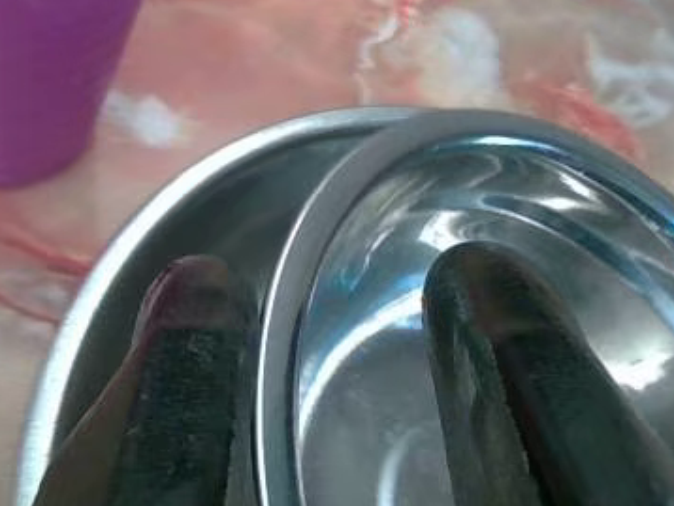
What's the camera depth reading for point (102, 17)?
=> ~14.1 centimetres.
From the camera's point of view, is the bowl located at (364, 484) or point (305, 17) farther away?
=> Point (305, 17).
Assess if point (499, 254) is at a larger distance from the camera than point (221, 104).
=> No.
How far from the camera would you say point (345, 168) is?
=> ~13.1 centimetres.
What's the range from the camera to point (482, 46)?
=> ~28.1 centimetres.
